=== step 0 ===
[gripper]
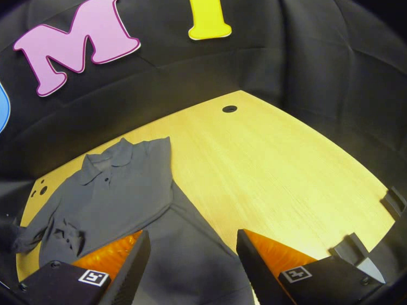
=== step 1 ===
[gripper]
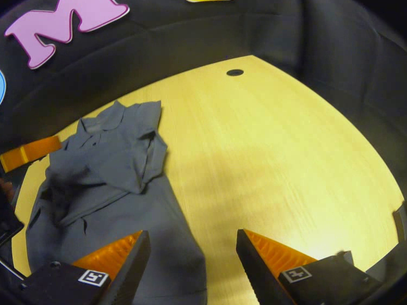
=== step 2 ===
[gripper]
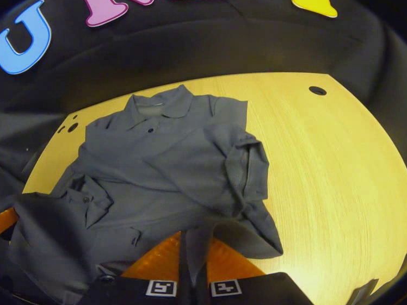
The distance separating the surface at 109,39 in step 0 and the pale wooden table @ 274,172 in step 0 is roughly 58.0 cm.
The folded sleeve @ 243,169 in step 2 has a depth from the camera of 25.3 cm.
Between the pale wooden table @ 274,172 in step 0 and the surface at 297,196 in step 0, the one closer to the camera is the surface at 297,196 in step 0.
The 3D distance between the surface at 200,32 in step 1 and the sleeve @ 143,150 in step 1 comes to 45.3 cm.
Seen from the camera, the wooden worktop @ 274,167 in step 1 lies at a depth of 26.0 cm.
